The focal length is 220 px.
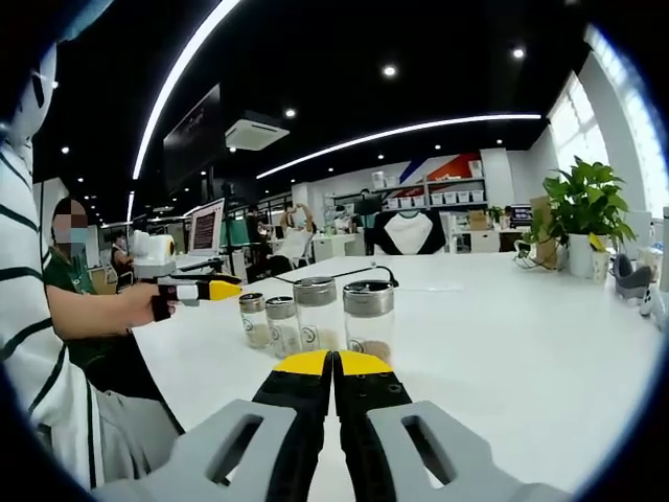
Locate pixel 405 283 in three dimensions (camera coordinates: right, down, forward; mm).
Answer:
(220, 98, 632)

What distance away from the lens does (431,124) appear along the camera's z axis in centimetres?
297.1

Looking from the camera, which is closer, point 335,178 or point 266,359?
point 266,359

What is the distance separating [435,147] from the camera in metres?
4.396

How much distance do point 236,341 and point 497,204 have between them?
5.151 metres

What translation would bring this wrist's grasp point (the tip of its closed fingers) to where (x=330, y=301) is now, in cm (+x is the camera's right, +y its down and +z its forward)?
(-1.2, 0.6, 13.7)

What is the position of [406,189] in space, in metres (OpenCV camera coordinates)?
(1.810, -1.495, 5.022)

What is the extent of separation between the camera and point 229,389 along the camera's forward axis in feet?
0.726

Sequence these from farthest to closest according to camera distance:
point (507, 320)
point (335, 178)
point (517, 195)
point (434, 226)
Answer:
point (335, 178) → point (517, 195) → point (434, 226) → point (507, 320)

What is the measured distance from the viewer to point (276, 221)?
5.386 meters

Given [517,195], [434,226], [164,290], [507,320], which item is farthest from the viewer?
[517,195]

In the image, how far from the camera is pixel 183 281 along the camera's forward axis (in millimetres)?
268

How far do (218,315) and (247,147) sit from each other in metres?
3.654

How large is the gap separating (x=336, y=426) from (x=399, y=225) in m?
1.339

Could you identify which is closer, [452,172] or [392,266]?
[392,266]

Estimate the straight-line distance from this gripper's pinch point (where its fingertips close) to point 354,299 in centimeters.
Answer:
8.4

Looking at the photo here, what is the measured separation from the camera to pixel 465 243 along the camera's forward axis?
322.2cm

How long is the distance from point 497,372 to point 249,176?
8.341 ft

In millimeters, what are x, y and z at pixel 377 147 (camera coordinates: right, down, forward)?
(1147, -2565, 4985)

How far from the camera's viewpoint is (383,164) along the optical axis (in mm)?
5244

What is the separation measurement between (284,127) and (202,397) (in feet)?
11.675

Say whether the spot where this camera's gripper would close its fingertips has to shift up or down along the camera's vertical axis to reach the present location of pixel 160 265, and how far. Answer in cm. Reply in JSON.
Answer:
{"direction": "up", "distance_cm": 3.5}

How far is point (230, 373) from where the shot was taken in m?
0.256

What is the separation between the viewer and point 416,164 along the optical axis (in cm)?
487.6

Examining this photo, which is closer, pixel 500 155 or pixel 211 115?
pixel 211 115

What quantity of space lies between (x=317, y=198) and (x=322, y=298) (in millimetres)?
5507

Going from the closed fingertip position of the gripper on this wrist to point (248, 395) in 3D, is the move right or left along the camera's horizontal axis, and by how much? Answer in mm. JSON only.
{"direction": "left", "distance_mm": 112}
